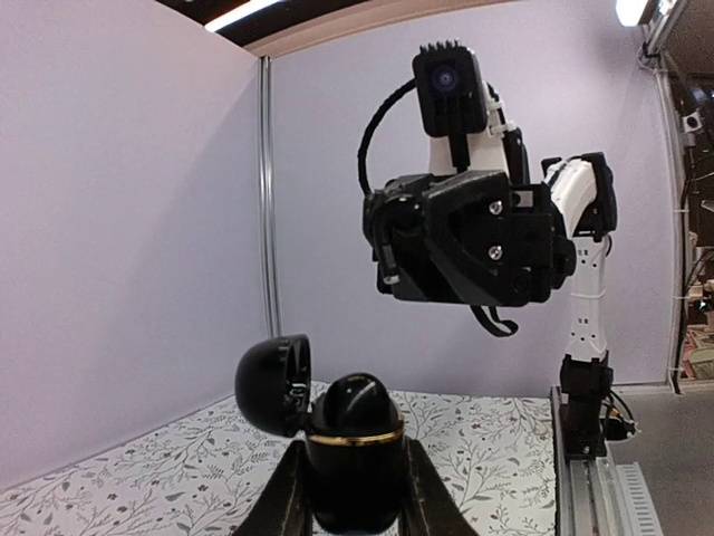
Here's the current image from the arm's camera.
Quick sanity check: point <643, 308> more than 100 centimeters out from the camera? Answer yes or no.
no
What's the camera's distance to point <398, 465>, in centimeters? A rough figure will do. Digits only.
7
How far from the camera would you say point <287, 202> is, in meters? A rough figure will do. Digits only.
1.03
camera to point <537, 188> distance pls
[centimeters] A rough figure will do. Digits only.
19
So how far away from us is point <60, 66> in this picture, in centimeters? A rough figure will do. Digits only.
48
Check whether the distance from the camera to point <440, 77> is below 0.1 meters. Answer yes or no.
no
